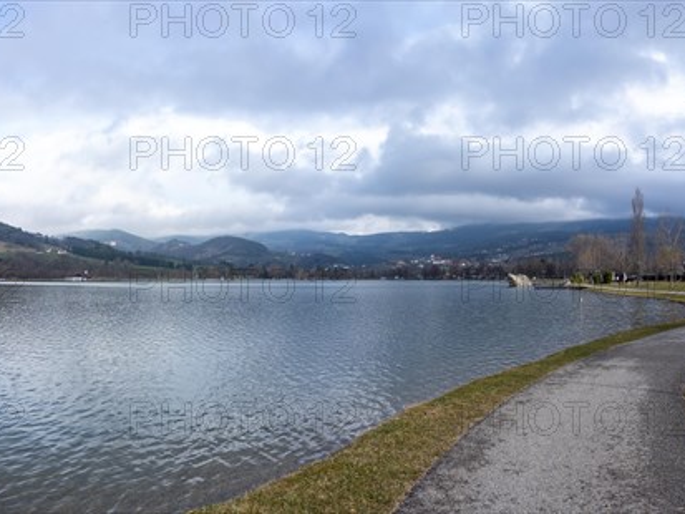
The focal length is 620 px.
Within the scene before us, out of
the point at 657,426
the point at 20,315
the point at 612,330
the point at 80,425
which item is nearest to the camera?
the point at 657,426

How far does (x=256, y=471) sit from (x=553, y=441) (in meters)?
6.22

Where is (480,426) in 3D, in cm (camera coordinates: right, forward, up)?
(299, 1385, -372)

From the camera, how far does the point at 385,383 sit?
24.4 meters

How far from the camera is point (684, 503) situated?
9.13 m

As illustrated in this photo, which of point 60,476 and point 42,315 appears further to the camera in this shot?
point 42,315

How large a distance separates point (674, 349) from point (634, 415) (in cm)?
1367

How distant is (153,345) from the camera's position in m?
36.5

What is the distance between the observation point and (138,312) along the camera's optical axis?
216ft

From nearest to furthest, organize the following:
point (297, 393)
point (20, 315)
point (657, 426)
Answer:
point (657, 426)
point (297, 393)
point (20, 315)

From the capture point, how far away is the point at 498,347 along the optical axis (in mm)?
35488

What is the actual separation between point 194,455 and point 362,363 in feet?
51.0

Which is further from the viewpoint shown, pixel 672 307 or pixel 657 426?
pixel 672 307

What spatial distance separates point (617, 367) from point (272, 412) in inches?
472

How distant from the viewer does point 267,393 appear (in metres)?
22.4

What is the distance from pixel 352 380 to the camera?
991 inches

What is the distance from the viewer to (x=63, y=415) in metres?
18.8

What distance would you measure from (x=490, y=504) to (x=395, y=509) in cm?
133

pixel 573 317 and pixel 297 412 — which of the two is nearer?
pixel 297 412

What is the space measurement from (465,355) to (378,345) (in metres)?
6.47

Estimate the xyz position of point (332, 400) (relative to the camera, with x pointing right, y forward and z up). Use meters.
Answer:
(-0.36, 21.28, -4.92)

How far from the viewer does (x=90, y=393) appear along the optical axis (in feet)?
72.4

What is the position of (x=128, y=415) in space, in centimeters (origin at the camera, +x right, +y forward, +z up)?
(-669, 1890, -496)
